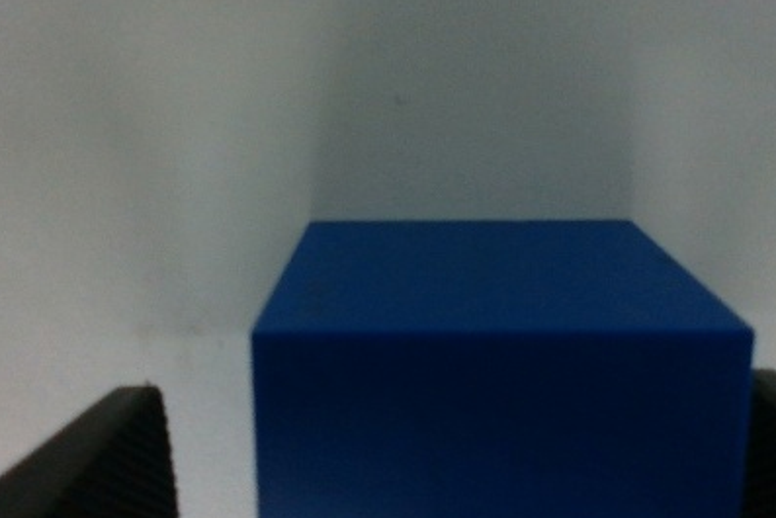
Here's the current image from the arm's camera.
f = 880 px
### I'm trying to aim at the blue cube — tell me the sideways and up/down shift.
0.004 m right / 0.021 m up

